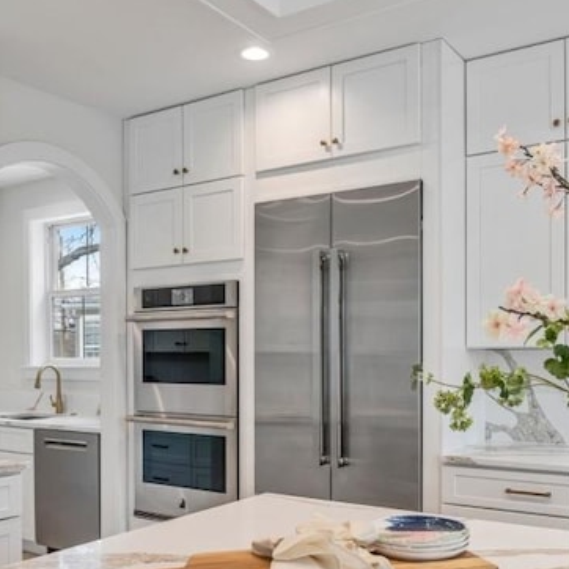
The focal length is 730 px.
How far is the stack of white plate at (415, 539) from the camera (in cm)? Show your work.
Edges: (375, 537), (470, 536)
Physical size ≈ 18.8 cm
Size in the image = √((470 − 375)² + (537 − 536)²) = 95 px
Depth = focal length × physical size / size in the image = 730 × 18.8 / 95 = 144.5 cm
